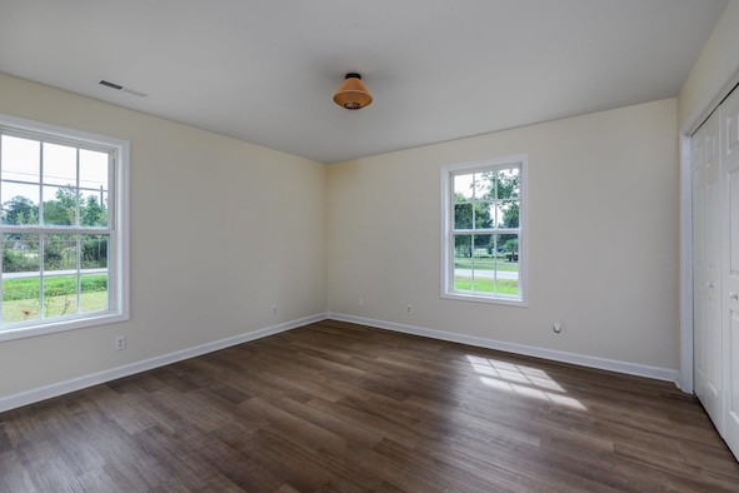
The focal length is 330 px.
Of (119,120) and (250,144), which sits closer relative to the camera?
(119,120)

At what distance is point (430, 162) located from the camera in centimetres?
452

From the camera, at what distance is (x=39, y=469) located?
1904mm

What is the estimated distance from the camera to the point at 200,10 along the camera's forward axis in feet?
6.27

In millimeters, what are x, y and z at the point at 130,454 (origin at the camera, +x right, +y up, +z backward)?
(-1498, -1304, -2032)

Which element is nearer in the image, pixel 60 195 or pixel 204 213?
pixel 60 195

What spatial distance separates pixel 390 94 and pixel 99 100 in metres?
2.76

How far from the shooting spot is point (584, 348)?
3462 millimetres

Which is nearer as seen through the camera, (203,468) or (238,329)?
(203,468)

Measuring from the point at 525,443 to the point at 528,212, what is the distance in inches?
98.6

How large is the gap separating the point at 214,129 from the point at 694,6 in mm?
4215

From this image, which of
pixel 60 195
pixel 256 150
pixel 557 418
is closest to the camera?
pixel 557 418

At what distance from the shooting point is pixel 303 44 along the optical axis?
2219mm

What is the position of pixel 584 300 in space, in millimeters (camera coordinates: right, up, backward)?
(2282, -576, -3472)

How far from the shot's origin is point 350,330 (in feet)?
16.0

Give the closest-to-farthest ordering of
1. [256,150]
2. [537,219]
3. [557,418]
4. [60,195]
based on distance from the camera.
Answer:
[557,418] → [60,195] → [537,219] → [256,150]

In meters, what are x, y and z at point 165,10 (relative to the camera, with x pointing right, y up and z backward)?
(-1.20, 1.39, -1.91)

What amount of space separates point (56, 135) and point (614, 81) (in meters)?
4.86

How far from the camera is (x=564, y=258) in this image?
11.7 feet

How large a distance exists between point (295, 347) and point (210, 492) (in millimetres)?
2398

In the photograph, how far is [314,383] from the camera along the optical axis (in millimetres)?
3085

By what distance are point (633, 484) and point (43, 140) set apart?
4940 mm

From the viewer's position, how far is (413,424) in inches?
93.4
